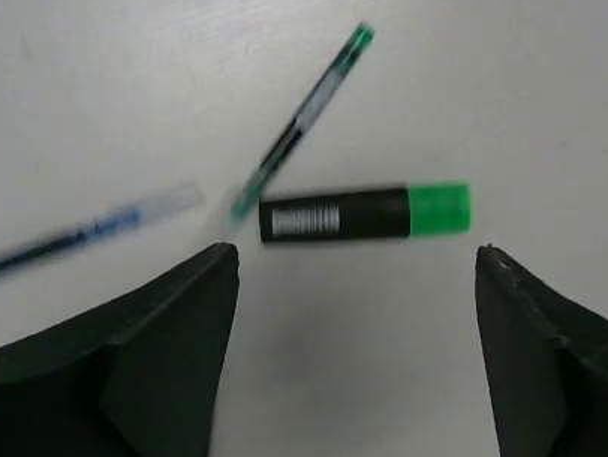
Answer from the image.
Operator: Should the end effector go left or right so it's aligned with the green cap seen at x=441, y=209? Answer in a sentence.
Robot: Aligning the TCP with the green cap seen at x=441, y=209 requires a shift to the right.
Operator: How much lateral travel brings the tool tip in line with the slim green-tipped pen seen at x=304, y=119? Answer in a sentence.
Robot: The left/right displacement of the slim green-tipped pen seen at x=304, y=119 relative to the tool tip is 3.0 cm left.
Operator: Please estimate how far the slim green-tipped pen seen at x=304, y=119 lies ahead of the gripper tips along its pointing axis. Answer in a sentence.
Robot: Along the gripper's pointing direction, the slim green-tipped pen seen at x=304, y=119 lies ahead of the fingertips by 12.6 cm.
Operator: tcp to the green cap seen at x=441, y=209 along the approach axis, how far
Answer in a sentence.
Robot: To be level with the green cap seen at x=441, y=209, the gripper must still advance 9.7 cm.
